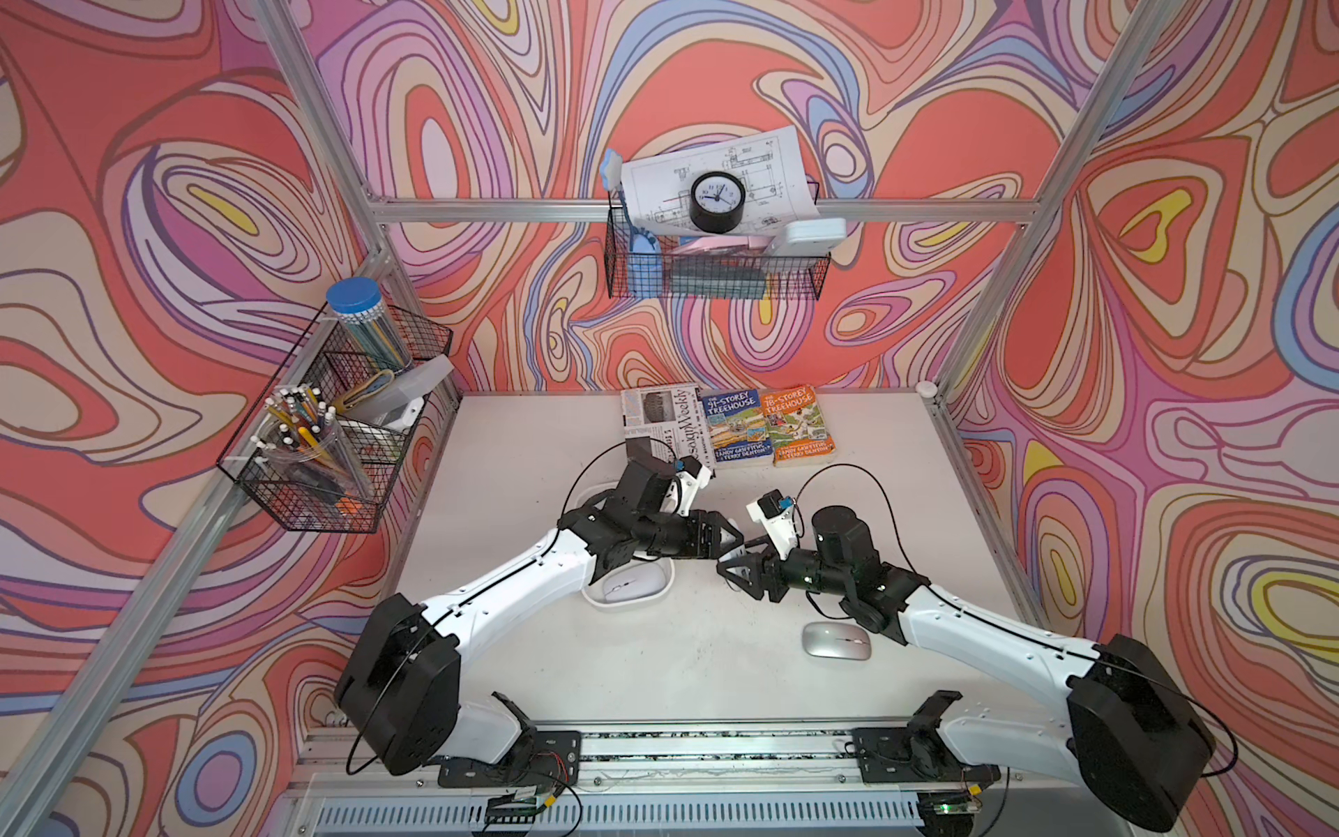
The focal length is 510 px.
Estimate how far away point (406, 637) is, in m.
0.47
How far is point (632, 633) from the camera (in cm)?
87.9
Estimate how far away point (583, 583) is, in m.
0.57
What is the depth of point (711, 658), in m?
0.84
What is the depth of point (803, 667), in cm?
84.1
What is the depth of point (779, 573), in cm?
71.7
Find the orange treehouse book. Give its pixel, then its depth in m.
(796, 434), 1.115 m
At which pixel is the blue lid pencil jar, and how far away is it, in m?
(379, 338), 0.749 m
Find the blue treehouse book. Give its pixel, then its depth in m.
(736, 422), 1.139 m
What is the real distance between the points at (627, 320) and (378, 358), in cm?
50.8
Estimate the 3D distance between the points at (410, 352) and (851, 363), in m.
0.93
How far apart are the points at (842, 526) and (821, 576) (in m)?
0.09
